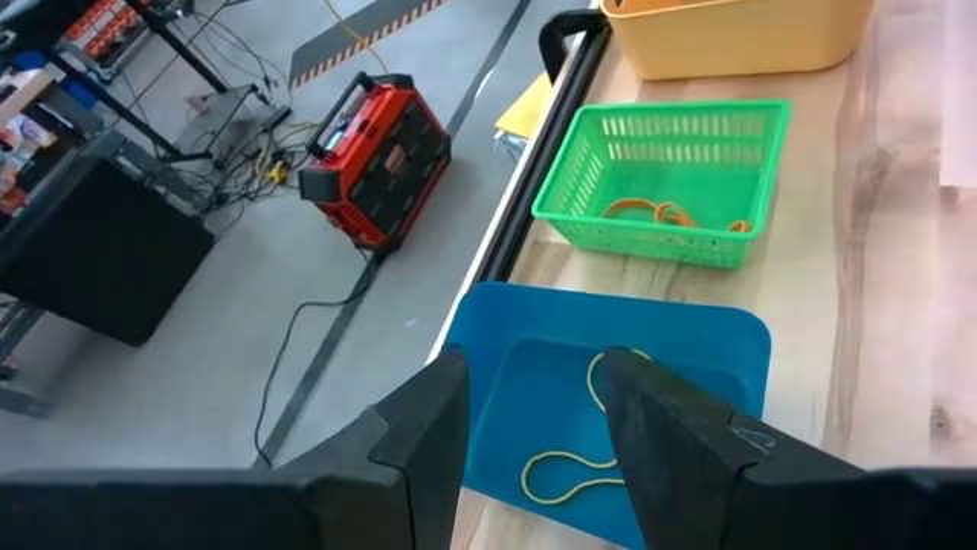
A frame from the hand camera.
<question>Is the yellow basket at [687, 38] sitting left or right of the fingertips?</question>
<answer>right</answer>
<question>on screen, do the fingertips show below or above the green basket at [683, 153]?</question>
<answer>The fingertips appear below the green basket at [683, 153] in the camera image.</answer>
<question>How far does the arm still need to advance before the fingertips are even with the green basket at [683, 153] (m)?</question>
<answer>Something like 0.298 metres.</answer>
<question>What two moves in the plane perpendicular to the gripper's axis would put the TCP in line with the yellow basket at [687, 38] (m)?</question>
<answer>It's 0.147 metres right and 0.103 metres up.</answer>
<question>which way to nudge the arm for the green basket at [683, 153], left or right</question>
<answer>Going by the photo, right.</answer>
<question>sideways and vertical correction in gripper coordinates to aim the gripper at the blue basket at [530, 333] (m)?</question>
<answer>You'd move 0.016 metres right and 0.105 metres down.</answer>
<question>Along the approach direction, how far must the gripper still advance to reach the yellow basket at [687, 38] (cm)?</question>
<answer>About 34.6 centimetres, forward only.</answer>
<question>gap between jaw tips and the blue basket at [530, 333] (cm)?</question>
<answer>approx 25.3 centimetres</answer>
